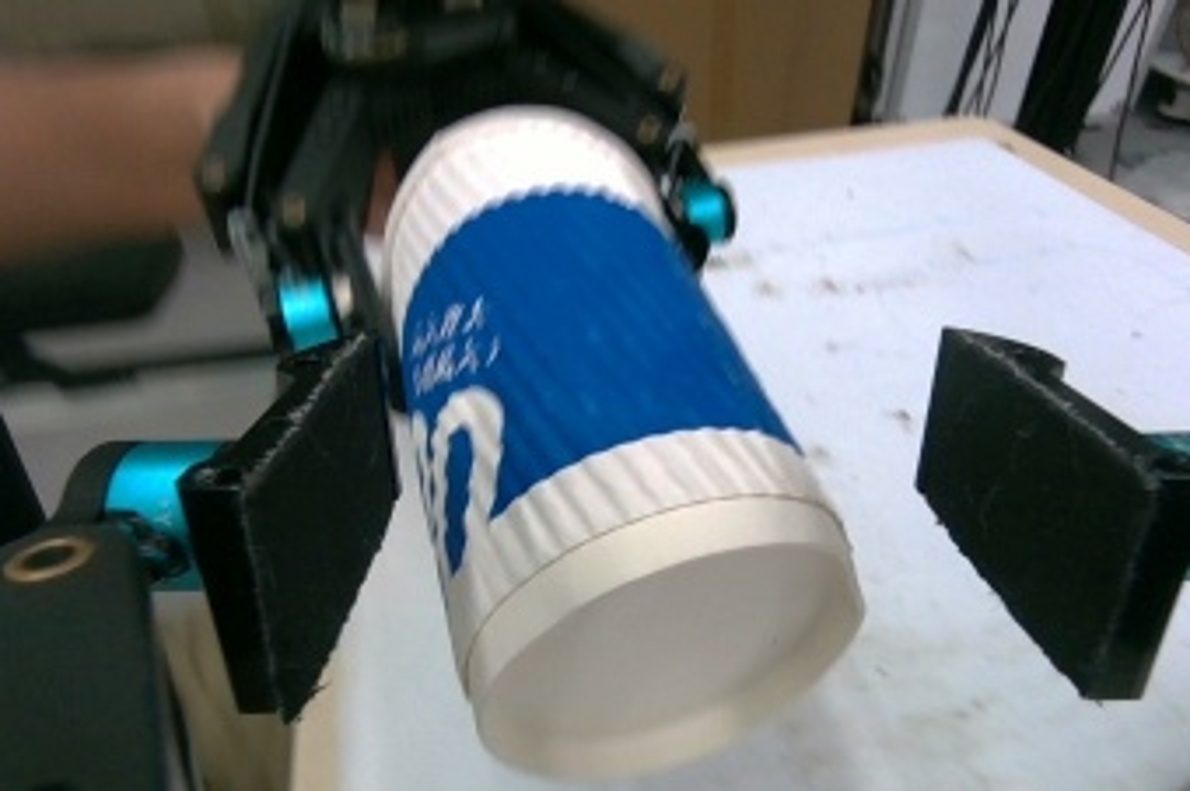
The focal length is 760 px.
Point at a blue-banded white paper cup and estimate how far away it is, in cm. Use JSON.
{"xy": [652, 600], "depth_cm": 9.2}
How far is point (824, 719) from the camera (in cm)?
24.5
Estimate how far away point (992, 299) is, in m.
0.433
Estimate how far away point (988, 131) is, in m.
0.655
